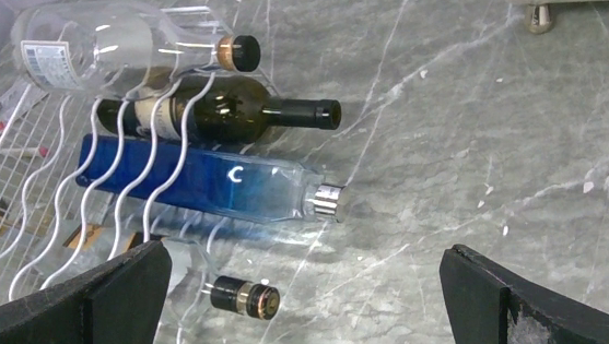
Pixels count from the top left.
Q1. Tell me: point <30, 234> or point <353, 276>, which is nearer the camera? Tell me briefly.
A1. Going with point <353, 276>.

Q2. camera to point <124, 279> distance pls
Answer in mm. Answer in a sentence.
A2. It's 116 mm away.

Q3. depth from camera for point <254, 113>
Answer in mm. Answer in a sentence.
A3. The camera is 487 mm from point <254, 113>.

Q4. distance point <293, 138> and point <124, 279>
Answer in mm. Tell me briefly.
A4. Close to 414 mm.

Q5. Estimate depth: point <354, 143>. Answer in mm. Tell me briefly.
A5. Close to 491 mm.

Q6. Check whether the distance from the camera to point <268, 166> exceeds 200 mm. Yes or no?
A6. Yes

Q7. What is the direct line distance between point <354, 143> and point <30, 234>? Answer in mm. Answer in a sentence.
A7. It's about 370 mm.

